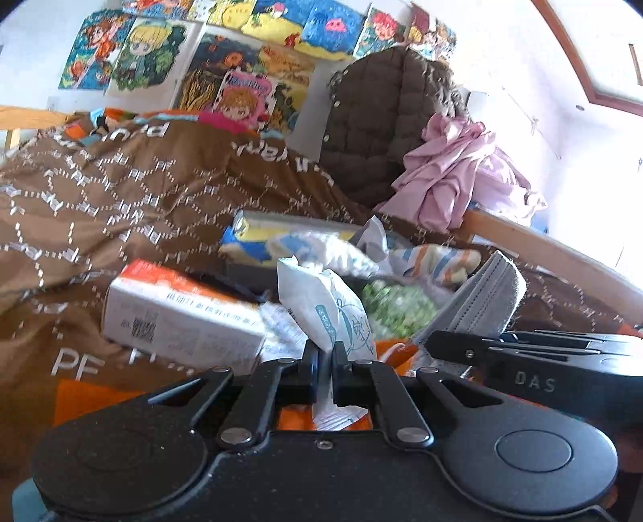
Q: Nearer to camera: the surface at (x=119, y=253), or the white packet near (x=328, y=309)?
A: white packet near (x=328, y=309)
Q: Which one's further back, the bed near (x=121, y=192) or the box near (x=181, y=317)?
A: bed
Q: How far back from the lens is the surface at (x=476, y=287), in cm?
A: 18.2
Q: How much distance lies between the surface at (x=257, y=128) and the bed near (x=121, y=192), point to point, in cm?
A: 85.3
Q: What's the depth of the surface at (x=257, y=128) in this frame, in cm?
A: 114.1
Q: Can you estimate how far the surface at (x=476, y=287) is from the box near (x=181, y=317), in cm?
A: 20.9
